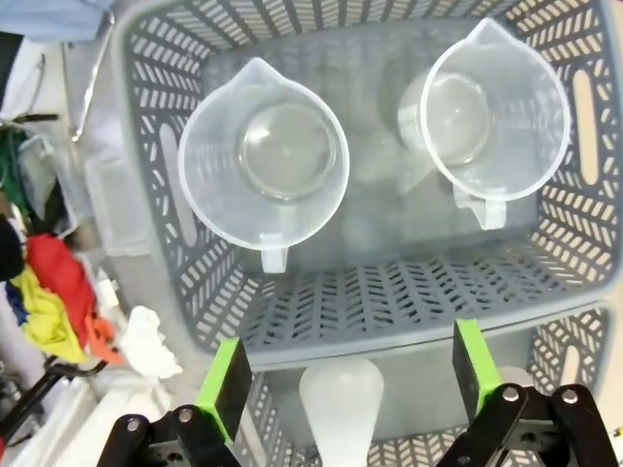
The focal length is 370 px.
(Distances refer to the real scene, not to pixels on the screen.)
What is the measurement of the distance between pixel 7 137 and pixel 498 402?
160.1 centimetres

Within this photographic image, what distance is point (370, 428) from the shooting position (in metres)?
0.290

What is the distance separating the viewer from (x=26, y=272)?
110.8 centimetres

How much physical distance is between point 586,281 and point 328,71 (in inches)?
10.07

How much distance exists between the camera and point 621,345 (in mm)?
350

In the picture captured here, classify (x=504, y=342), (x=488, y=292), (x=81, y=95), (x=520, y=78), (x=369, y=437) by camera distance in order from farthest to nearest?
(x=81, y=95) → (x=504, y=342) → (x=369, y=437) → (x=488, y=292) → (x=520, y=78)

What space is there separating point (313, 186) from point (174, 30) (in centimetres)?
16.5

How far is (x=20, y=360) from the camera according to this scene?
154.4cm

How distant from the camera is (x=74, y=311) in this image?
3.713 ft

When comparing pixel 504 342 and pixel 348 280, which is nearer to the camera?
pixel 348 280

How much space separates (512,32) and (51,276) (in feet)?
4.759

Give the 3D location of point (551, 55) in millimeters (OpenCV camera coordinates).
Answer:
(188, -140, 228)

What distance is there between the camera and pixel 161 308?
1.337 meters

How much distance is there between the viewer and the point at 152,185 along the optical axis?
0.205m

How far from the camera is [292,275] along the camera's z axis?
330 millimetres

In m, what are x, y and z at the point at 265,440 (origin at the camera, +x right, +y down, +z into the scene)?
(-0.045, 0.200, 0.323)

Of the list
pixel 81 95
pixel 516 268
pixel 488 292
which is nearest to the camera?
pixel 488 292

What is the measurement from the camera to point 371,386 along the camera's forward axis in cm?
32.7

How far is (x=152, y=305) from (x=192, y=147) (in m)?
1.296

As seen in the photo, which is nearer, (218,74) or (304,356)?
(304,356)

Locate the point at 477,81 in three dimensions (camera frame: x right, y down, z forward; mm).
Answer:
(133, -123, 264)

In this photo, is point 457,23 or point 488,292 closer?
point 488,292

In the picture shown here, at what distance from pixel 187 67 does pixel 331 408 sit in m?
0.300
